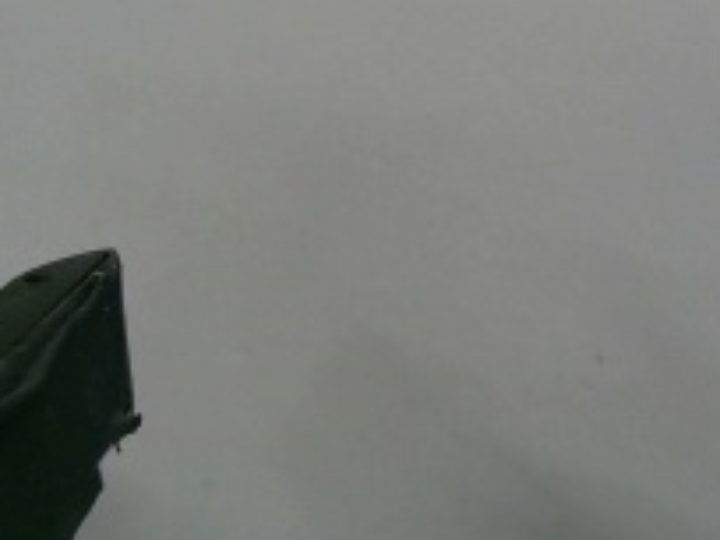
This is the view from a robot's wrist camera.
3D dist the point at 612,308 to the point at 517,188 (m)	0.033
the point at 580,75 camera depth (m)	0.186
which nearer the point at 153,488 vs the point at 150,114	point at 153,488
